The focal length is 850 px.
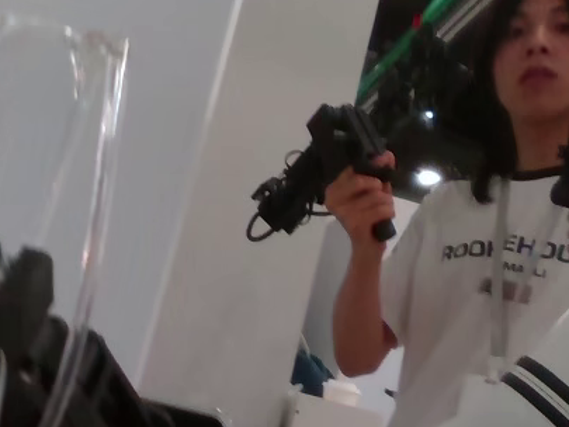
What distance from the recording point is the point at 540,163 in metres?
1.080

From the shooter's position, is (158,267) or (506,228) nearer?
(158,267)

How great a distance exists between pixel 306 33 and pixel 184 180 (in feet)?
3.835

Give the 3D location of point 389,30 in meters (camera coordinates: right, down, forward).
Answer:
(0.642, -1.120, 5.194)

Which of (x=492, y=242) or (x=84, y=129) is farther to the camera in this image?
(x=492, y=242)

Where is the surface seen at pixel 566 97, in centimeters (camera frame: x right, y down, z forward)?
(34.8, -14.3, 106.0)

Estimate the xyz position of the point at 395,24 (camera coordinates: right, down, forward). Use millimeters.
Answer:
(672, -1148, 5167)

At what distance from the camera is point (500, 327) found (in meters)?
1.028

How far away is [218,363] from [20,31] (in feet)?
3.534

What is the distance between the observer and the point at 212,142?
71.26 inches

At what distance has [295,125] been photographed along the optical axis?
72.50 inches

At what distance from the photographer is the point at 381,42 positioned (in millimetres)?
5243

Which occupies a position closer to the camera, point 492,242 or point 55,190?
point 55,190

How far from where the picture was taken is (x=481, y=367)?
3.383 feet

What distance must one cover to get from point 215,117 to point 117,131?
105.1 centimetres

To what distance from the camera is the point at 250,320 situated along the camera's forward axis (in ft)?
5.777

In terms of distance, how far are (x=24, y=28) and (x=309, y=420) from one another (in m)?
1.150

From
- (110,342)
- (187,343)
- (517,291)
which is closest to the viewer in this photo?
(110,342)

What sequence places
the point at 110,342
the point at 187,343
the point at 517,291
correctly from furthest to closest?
the point at 187,343 → the point at 517,291 → the point at 110,342

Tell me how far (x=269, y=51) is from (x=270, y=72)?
1.89 inches

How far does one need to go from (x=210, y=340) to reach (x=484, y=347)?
2.660 ft

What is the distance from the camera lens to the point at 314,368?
1.944 metres

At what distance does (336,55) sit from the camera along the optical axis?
74.12 inches
